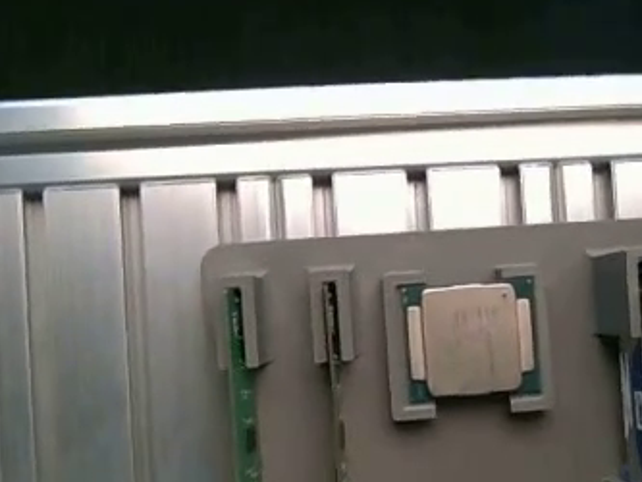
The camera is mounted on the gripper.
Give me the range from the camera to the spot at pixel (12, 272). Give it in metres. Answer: 0.325 metres.
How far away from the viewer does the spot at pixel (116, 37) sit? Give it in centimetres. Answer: Around 119.5 centimetres.
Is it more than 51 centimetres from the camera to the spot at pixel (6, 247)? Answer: no
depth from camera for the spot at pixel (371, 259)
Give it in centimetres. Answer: Its depth is about 31.0 centimetres.
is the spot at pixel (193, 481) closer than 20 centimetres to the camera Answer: no
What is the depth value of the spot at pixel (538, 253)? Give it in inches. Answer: 12.1 inches or so.
